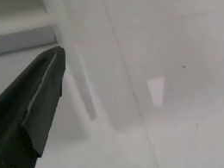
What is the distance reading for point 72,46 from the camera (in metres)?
0.997

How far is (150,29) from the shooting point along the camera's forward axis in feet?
3.277

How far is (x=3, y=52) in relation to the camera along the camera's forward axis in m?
1.023

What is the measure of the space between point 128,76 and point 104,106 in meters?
0.127

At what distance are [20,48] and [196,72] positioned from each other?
0.611 m

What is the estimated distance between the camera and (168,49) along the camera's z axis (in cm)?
93.5

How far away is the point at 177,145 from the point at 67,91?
0.369 m

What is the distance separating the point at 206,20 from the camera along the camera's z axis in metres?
0.993

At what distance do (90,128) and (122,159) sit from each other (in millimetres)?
130

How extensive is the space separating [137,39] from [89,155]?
1.428 feet

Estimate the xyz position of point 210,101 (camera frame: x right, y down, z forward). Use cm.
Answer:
(28.9, 5.1, 79.8)

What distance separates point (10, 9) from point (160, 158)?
26.76 inches

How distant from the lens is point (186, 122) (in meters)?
0.772

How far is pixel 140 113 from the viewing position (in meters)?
0.810

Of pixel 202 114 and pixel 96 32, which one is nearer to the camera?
pixel 202 114

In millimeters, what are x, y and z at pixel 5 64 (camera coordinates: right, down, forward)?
(-351, -68, 990)

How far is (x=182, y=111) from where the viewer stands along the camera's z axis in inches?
31.16

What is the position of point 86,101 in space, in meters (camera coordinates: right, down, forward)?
(-0.073, 0.053, 0.858)

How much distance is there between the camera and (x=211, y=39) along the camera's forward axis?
935 millimetres

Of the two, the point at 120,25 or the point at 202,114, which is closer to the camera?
the point at 202,114
